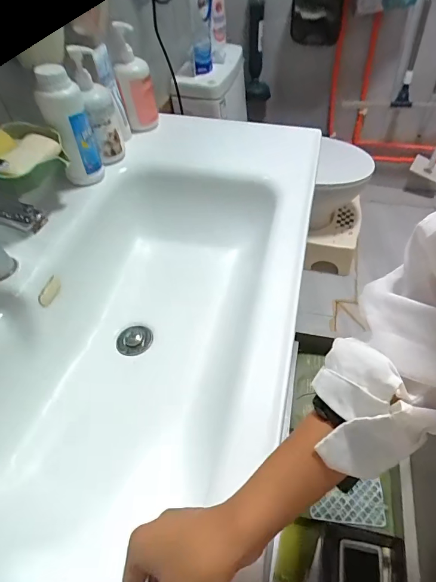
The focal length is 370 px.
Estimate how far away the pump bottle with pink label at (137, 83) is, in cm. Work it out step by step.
Edges: (119, 21), (146, 131)
Actual size: about 22.1 cm
Apparent size = sqrt((146 - 119)^2 + (131 - 21)^2) = 113 px
Depth = focal length * actual size / apparent size = 370 * 22.1 / 113 = 72.4 cm
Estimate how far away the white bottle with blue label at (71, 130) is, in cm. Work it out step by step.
Edges: (44, 63), (94, 183)
Actual size: about 21.0 cm
Apparent size = sqrt((94 - 44)^2 + (183 - 63)^2) = 130 px
Depth = focal length * actual size / apparent size = 370 * 21.0 / 130 = 59.8 cm
